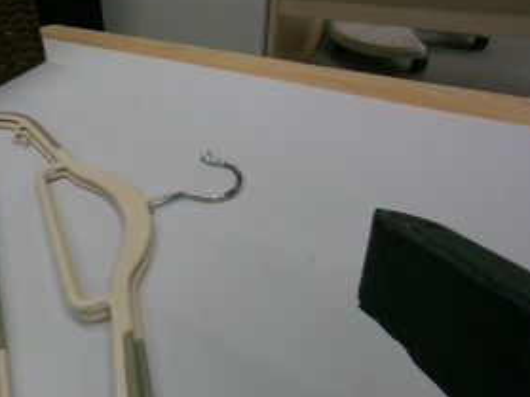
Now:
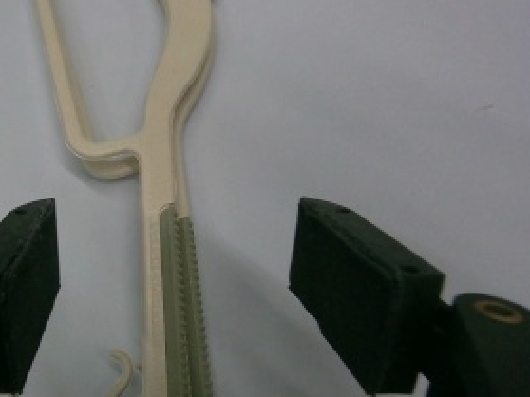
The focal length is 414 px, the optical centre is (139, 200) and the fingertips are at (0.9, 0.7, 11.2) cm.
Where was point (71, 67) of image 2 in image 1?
[68, 256]
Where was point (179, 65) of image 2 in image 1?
[132, 250]
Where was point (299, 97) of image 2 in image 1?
[206, 264]
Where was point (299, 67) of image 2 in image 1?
[205, 246]
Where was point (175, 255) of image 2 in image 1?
[132, 358]
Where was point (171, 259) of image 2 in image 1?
[130, 361]
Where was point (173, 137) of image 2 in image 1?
[130, 292]
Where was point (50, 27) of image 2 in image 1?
[55, 234]
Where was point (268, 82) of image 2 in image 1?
[188, 257]
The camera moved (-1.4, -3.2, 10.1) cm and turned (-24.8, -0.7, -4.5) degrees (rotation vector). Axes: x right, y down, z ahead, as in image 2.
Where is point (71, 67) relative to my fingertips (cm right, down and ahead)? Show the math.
Match in image 1: (68, 256)
Lens distortion: small
With the camera's turn undone = (68, 256) rotated by (24.8, 0.7, 4.5) degrees = (74, 67)
Parallax in x = 74 − 71 = 3 px, too small to triangulate
Depth ≈ 17.1 cm
Right of the camera = (x − centre x) × depth / focal length = (71 − 139) × 17.1 / 414 = -2.8 cm
Down from the camera = (y − centre y) × depth / focal length = (67 − 200) × 17.1 / 414 = -5.5 cm
Offset = (right, down, depth) − fingertips = (-2.8, -5.5, 17.1) − (0.9, 0.7, 11.2) = (-3.7, -6.2, 5.9) cm
Would closing now pinch that exact spot? no
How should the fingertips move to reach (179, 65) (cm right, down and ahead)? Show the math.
Match in image 1: (132, 250)
Lens distortion: small
With the camera's turn undone = (132, 250) rotated by (24.8, 0.7, 4.5) degrees = (140, 66)
Parallax in x = 140 − 179 = -39 px
Pixels from centre = 140 − 139 = 1 px
Depth = (focal length × move right − pixels from centre × move ahead) / parallax = (414 × (-1.4) − 1 × 10.1) / (-39) = (-579.6 − 10.1) / (-39) = -589.7 / (-39) = 15.1 cm
Right of the camera = (x − centre x) × depth / focal length = (179 − 139) × 15.1 / 414 = 1.5 cm
Down from the camera = (y − centre y) × depth / focal length = (65 − 200) × 15.1 / 414 = -4.9 cm
Offset = (right, down, depth) − fingertips = (1.5, -4.9, 15.1) − (0.9, 0.7, 11.2) = (0.6, -5.6, 3.9) cm
Would closing now pinch that exact spot? no
